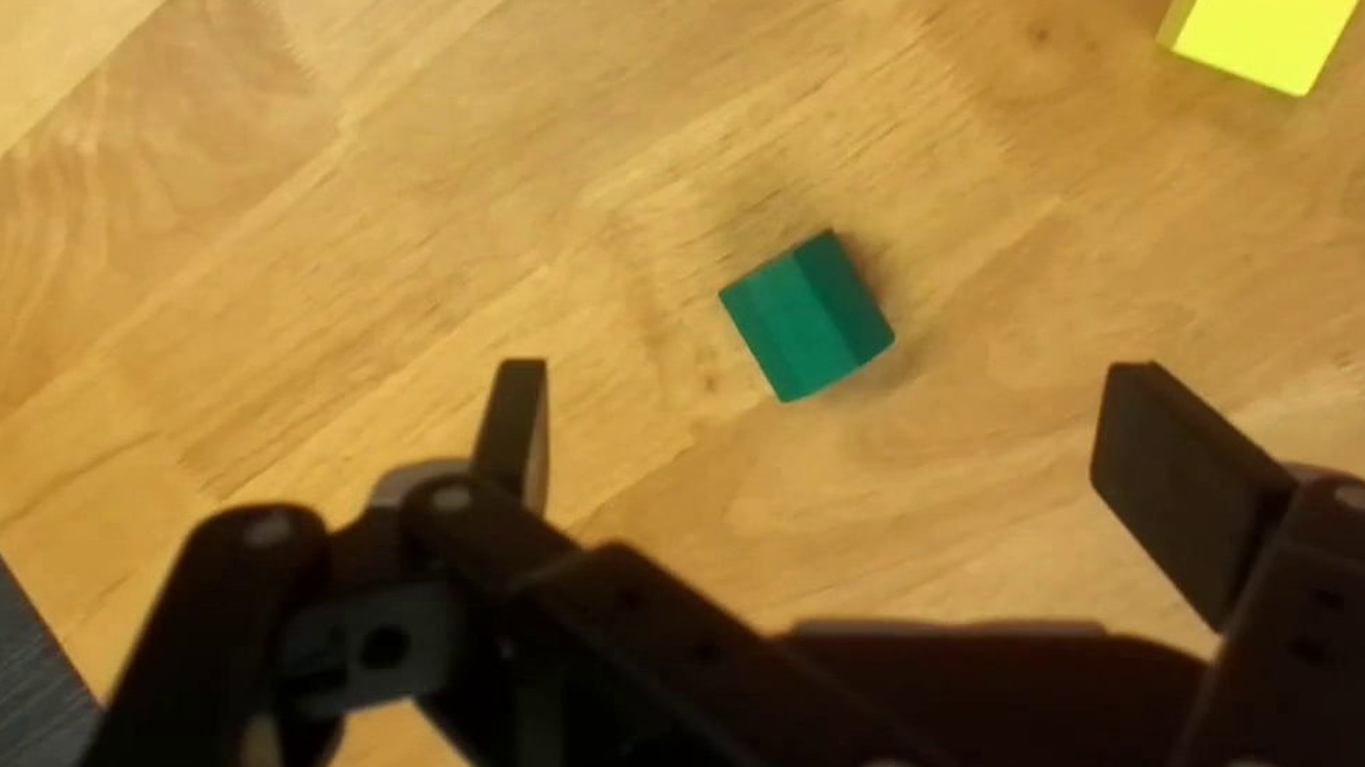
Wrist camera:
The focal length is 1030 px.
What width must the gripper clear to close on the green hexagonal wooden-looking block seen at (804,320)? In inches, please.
1.5
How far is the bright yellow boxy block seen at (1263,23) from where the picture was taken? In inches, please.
10.1
